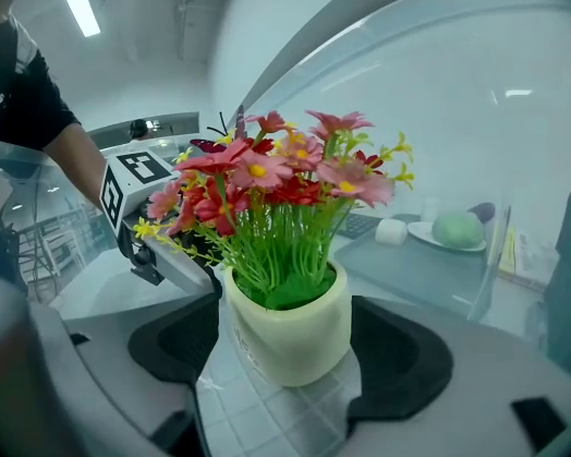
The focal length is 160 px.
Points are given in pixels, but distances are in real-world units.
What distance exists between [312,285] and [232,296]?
59mm

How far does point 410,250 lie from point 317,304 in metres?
0.287

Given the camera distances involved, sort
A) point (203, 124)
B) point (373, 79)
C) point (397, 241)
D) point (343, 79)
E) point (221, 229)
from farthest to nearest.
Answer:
point (203, 124), point (343, 79), point (373, 79), point (397, 241), point (221, 229)

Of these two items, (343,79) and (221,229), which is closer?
(221,229)

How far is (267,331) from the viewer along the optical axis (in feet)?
0.316

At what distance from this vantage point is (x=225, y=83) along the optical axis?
1.263 m

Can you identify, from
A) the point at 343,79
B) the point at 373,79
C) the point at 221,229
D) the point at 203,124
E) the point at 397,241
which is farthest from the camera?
the point at 203,124

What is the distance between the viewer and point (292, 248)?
10.0cm

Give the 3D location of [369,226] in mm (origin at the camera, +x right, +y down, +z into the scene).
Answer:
(214, -4, 391)

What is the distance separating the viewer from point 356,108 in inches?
19.56

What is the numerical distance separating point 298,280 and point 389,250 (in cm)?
27.2

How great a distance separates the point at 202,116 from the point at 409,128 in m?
2.949

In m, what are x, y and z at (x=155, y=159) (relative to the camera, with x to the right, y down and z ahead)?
(-0.183, -0.095, 0.183)

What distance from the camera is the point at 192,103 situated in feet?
6.673

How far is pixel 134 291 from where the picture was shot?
266 millimetres

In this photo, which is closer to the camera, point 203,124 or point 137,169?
point 137,169

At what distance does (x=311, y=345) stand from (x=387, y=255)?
252 millimetres

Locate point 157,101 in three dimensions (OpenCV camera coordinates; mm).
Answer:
(-2022, -1972, 1759)

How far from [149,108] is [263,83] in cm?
241.6

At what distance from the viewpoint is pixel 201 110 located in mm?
2143

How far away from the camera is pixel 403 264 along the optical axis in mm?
246

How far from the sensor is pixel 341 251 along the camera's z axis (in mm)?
315

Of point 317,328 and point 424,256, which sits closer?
point 317,328
